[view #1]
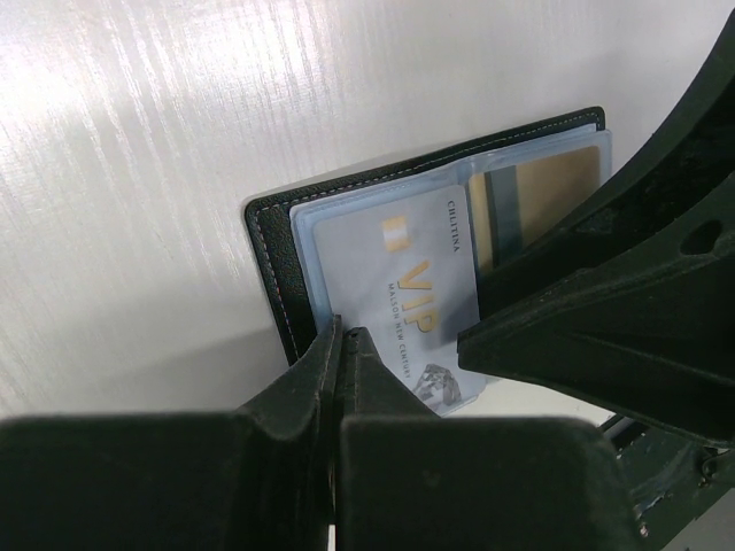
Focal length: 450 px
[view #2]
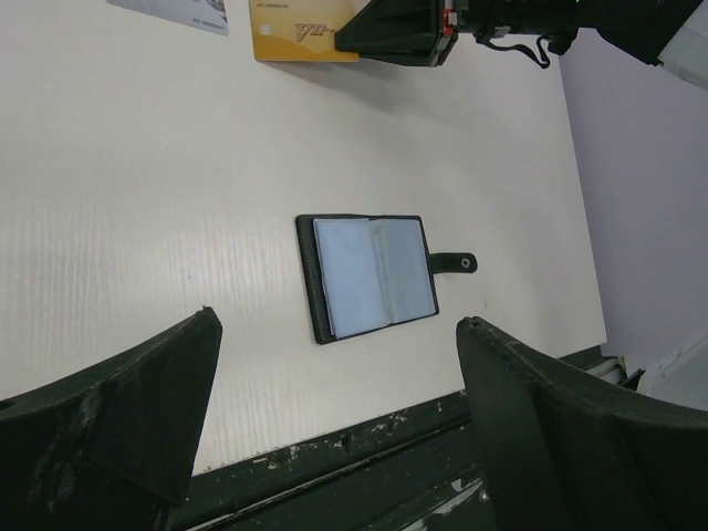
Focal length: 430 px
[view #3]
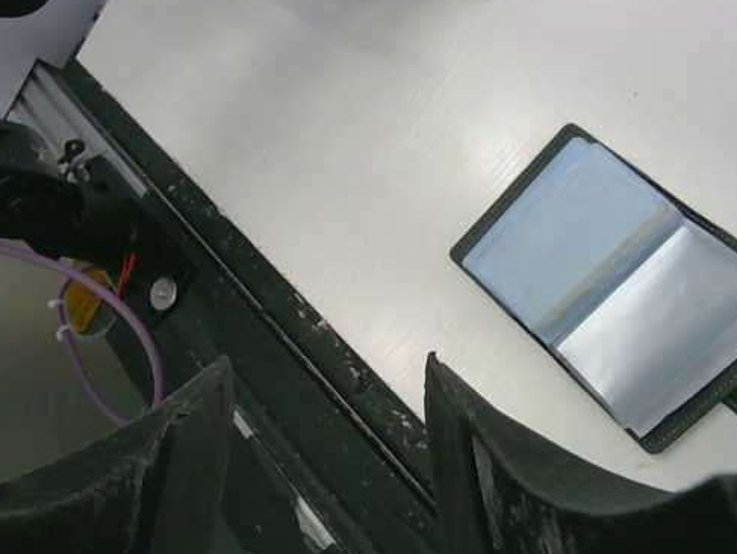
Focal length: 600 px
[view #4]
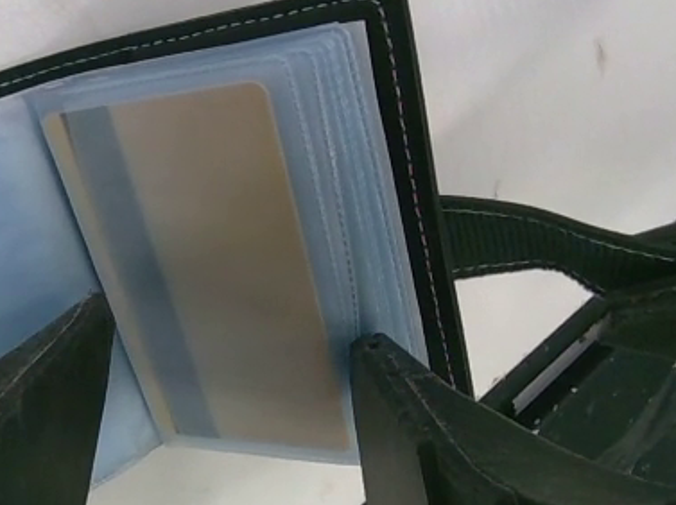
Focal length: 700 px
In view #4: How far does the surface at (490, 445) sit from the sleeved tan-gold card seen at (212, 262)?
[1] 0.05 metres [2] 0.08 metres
2

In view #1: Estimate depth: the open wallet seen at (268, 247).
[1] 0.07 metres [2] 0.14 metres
2

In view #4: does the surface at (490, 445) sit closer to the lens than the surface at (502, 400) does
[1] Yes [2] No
1

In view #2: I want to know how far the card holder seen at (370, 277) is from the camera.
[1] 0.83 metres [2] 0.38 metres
2

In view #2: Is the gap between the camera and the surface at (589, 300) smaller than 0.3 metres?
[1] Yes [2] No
2

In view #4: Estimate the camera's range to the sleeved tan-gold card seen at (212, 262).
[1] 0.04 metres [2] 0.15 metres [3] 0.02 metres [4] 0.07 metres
2

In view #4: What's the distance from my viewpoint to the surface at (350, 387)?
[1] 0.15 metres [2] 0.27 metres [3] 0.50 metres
1

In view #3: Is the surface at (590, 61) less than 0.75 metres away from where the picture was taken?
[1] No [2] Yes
2

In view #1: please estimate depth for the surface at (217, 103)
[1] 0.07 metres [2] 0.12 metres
2

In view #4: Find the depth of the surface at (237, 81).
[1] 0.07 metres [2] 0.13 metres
2

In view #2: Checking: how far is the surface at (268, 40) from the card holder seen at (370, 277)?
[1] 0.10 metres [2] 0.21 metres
2

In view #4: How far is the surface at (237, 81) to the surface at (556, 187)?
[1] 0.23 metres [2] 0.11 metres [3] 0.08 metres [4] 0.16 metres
4

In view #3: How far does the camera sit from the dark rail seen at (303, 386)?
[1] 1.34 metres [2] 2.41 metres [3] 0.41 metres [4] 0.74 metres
3

